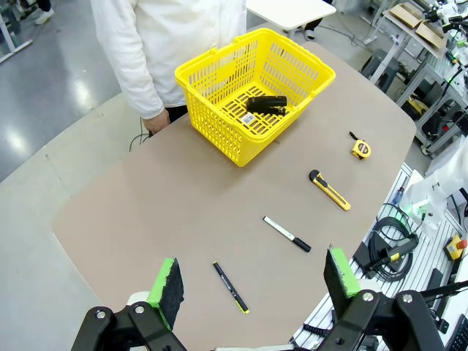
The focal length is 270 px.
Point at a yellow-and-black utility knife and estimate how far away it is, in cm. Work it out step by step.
Pixel: (330, 189)
Edges: (310, 171), (346, 210)
Span in pixels = √((346 − 310)² + (210 − 171)²) = 53 px
Real span ≈ 14.4 cm
Depth = focal length × real span / span in pixels = 270 × 14.4 / 53 = 73.4 cm
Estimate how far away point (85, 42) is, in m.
2.042
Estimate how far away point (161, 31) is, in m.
0.548
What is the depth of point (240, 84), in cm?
76.9
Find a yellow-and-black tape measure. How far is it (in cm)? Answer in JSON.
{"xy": [360, 148], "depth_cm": 75.4}
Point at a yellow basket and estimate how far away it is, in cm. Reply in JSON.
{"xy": [257, 92], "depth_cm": 79.9}
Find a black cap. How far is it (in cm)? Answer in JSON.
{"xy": [301, 244], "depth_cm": 60.3}
